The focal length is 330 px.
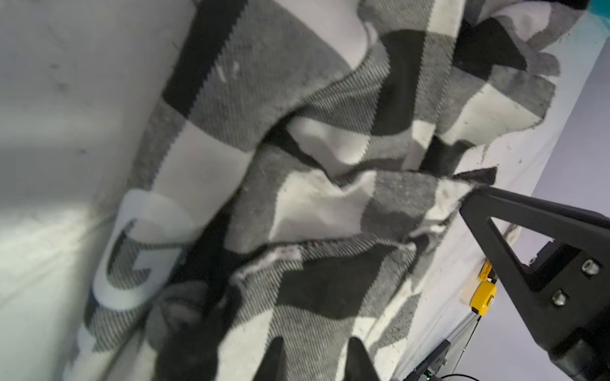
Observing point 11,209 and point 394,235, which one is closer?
point 11,209

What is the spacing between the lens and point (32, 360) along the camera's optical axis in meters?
0.108

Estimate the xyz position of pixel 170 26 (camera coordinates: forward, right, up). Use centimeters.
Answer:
(8.9, -3.6, 4.2)

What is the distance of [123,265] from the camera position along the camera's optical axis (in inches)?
3.78

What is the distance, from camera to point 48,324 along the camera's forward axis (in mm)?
106

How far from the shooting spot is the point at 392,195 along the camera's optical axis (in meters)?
0.133

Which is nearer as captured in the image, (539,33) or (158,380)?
(158,380)

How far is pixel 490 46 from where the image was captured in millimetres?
145

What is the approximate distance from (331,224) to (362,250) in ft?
0.053

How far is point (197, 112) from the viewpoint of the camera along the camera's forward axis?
0.083 metres

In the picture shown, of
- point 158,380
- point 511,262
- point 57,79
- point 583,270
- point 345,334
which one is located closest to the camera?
point 57,79

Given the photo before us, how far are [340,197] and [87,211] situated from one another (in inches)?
3.11

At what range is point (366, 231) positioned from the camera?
132 millimetres

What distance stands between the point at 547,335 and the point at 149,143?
20.7cm

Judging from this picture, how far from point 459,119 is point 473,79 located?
0.020 metres

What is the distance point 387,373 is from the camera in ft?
0.815

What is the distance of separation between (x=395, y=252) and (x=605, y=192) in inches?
24.58

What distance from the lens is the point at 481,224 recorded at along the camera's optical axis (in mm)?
189

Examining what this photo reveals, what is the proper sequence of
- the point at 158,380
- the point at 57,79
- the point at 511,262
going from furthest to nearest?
the point at 511,262 → the point at 158,380 → the point at 57,79

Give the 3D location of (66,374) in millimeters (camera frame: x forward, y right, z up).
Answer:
(108, -72, -52)

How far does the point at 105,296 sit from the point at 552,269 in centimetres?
21.2

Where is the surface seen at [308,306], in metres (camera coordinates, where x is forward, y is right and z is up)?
(0.124, 0.002, -0.039)

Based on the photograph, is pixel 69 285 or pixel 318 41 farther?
pixel 69 285
